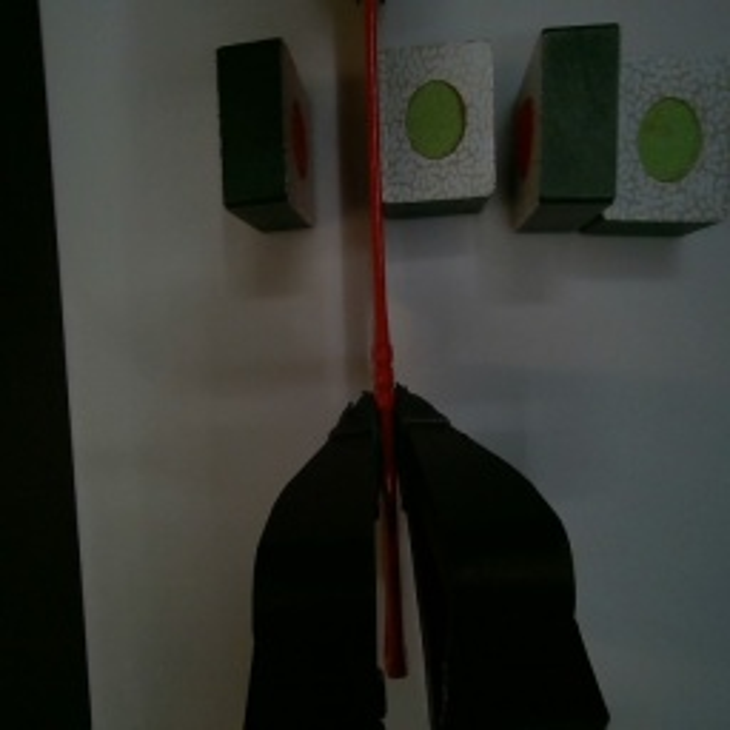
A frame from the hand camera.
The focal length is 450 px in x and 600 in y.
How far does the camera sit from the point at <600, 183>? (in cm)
From the lens, the point at <600, 183> is about 11.3 centimetres away.
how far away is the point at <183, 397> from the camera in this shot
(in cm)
The range from the camera to the point at <183, 397> is 16.8 centimetres.
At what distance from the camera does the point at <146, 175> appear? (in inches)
The point at <146, 175> sits 6.5 inches from the camera.
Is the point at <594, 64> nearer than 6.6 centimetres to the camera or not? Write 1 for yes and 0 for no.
0
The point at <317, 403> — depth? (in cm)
The point at <317, 403> sits 16.3 centimetres from the camera.
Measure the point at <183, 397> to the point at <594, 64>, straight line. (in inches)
A string stretched from the point at <183, 397> to the point at <594, 64> would measure 6.1 inches.
